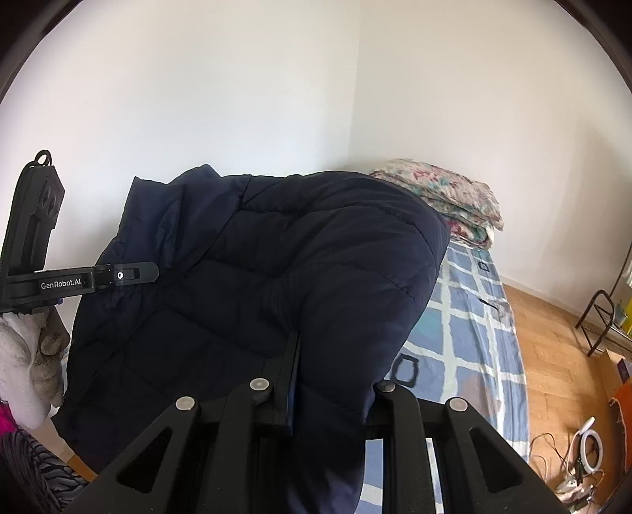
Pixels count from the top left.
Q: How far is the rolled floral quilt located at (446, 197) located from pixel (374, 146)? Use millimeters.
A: 724 mm
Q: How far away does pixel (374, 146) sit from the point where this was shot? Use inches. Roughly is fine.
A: 56 in
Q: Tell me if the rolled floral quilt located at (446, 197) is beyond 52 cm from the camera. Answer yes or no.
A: yes
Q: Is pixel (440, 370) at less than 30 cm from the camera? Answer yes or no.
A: no
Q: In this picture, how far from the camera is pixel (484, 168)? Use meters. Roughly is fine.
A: 1.16 m
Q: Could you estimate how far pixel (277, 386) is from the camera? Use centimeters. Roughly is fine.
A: 8 cm
